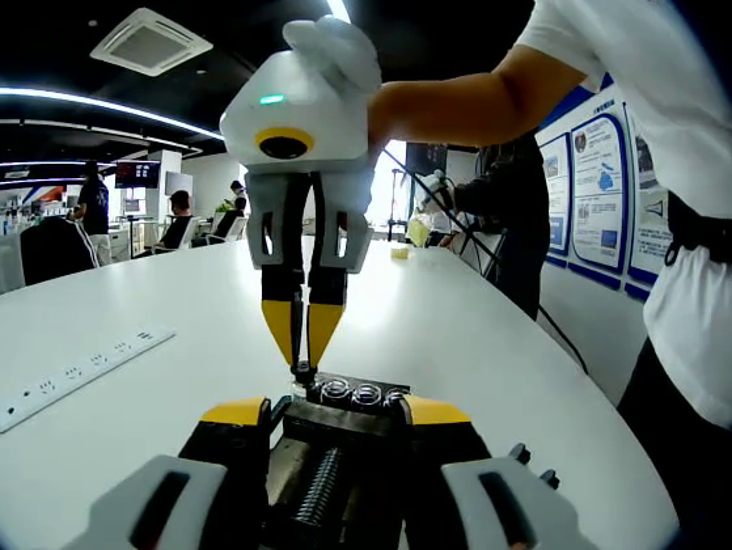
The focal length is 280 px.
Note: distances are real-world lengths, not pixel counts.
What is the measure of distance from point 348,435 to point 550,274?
266.8cm

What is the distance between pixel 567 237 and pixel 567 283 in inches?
15.43

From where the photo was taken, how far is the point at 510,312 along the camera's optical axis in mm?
525

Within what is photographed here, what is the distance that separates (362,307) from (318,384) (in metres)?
0.319

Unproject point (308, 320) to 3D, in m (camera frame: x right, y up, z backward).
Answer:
(-0.036, -0.028, -0.170)

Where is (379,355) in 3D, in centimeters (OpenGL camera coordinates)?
(1.7, -9.9, -33.0)

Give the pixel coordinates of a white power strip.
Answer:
(81,376)

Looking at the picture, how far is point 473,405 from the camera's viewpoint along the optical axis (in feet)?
0.782

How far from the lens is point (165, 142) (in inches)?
164.64

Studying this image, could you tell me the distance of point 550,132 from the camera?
80.42 inches

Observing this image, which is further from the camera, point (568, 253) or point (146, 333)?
point (568, 253)

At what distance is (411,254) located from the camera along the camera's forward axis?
3.968 feet

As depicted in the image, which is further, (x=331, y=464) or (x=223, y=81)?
(x=223, y=81)

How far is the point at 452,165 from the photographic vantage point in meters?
4.698

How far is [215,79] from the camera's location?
2.729 m

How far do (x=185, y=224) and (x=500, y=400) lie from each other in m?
2.715

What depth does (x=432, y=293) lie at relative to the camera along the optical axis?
0.621 metres

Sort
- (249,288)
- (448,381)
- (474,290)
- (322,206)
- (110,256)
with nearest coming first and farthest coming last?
(322,206), (448,381), (249,288), (474,290), (110,256)
